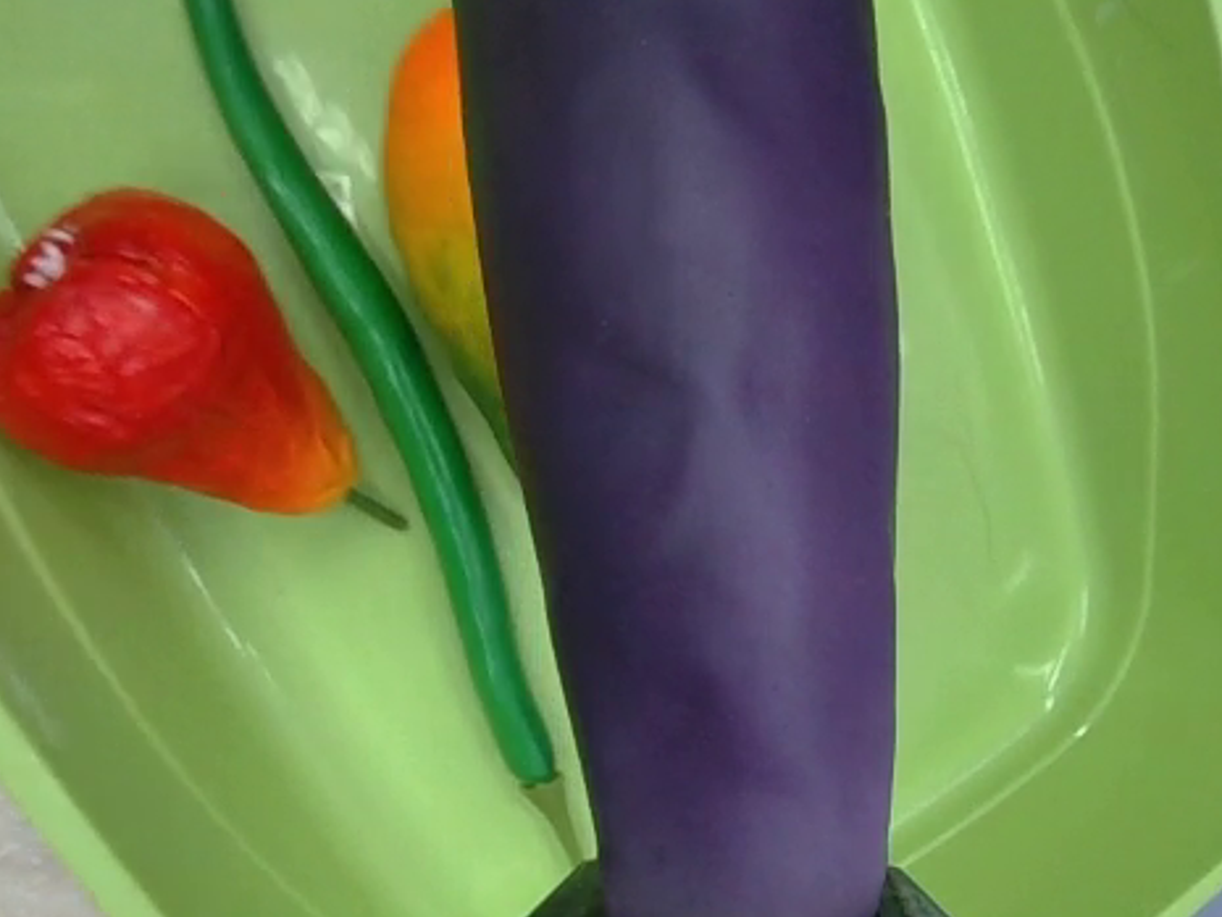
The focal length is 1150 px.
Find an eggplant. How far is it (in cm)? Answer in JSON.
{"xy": [697, 471], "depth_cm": 9.5}
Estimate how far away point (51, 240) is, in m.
0.218
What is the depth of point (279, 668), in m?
0.278
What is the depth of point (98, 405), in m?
0.204
